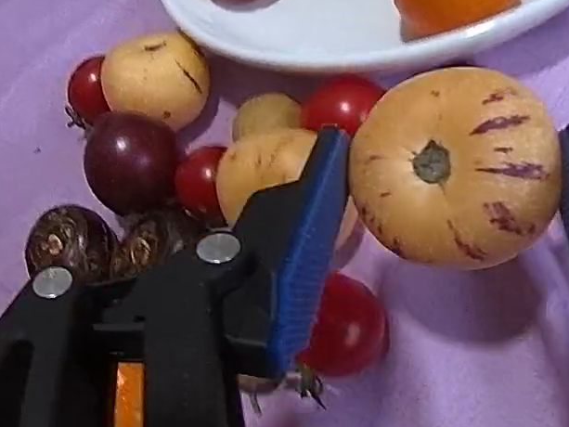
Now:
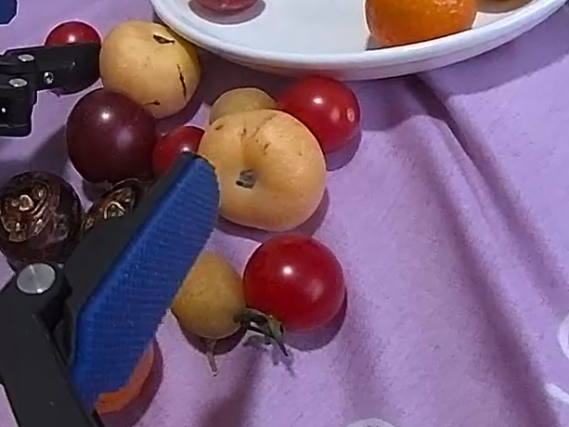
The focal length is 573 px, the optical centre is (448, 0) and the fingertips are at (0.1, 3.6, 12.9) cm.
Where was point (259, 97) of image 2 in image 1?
[283, 105]
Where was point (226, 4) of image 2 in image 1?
out of view
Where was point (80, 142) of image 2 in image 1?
[99, 175]
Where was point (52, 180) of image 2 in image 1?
[79, 215]
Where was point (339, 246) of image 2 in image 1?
[377, 278]
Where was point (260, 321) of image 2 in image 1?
[293, 371]
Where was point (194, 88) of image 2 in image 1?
[208, 98]
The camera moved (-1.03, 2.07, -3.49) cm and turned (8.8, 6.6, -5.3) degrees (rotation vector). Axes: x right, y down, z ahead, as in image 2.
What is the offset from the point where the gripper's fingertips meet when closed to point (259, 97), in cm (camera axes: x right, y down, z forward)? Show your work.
Match in image 1: (283, 105)
Lens distortion: small
Corrected for the turn = (283, 105) rotated by (-8.8, -6.6, 5.3) degrees = (186, 186)
Disparity in y = 186 - 97 = 89 px
Pixels from centre = 186 - 0 = 186 px
Depth = (focal length * move down - pixels from centre * move ahead) / disparity = (573 * 2.07 - 186 * (-3.49)) / 89 = (1186.11 - (-649.14)) / 89 = 1835.25 / 89 = 20.6 cm
Right of the camera ~ -7.2 cm
Down from the camera ~ 3.7 cm
From the fingertips = (right, down, depth) - fingertips = (-7.2, 3.7, 20.6) - (0.1, 3.6, 12.9) = (-7.3, 0.1, 7.7) cm
Would closing now pinch that exact spot? no
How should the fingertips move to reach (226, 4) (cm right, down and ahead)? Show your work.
Match in image 1: out of view, so can't triangulate
Depth ~ 26.7 cm
Right of the camera ~ -11.0 cm
Down from the camera ~ 0.2 cm
From the fingertips = (right, down, depth) - fingertips = (-11.0, 0.2, 26.7) - (0.1, 3.6, 12.9) = (-11.1, -3.4, 13.8) cm
Would closing now pinch that exact spot? no
